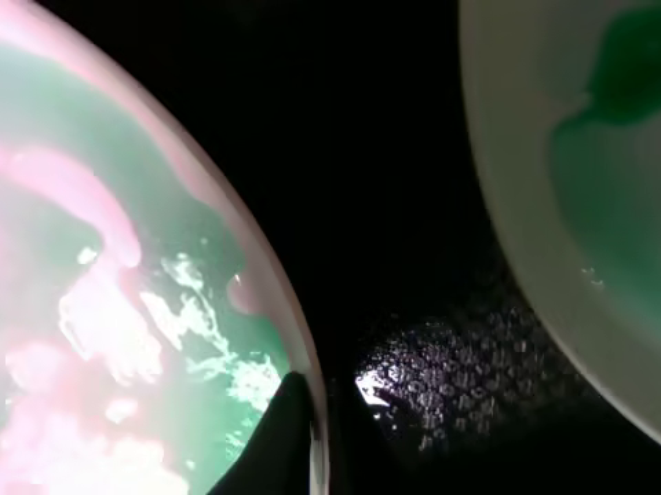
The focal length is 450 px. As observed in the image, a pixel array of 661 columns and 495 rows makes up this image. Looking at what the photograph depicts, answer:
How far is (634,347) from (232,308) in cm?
7.8

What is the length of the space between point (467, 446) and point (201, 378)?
0.064m

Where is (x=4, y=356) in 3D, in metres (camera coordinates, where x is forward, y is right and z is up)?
(0.108, -0.082, -0.028)

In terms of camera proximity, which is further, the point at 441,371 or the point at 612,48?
the point at 441,371

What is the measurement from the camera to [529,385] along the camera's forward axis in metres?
0.099

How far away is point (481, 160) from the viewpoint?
0.253ft

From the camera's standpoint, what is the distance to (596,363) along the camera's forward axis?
0.084 metres

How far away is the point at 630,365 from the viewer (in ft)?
0.278

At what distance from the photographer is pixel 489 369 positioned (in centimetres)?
9.8

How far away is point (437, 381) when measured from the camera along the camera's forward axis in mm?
100

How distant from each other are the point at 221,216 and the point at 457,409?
68 mm

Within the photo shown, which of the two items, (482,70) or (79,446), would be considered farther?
(79,446)

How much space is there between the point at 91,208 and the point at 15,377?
0.054m

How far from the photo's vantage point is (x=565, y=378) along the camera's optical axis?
0.320 feet

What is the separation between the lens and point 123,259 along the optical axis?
3.73 inches

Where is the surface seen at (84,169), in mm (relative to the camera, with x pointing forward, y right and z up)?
(88, -50, 16)

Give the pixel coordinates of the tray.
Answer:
[397, 193]
